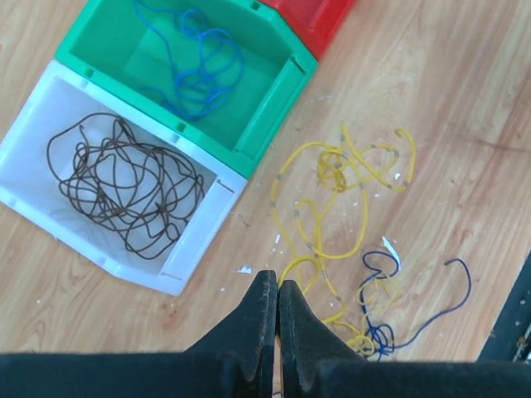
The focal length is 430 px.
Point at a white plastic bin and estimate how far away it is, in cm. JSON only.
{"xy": [17, 179], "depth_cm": 35.0}
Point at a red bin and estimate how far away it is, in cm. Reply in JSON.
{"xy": [312, 8], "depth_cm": 39.6}
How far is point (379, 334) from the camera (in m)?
0.39
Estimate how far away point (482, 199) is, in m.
0.39
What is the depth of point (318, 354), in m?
0.08
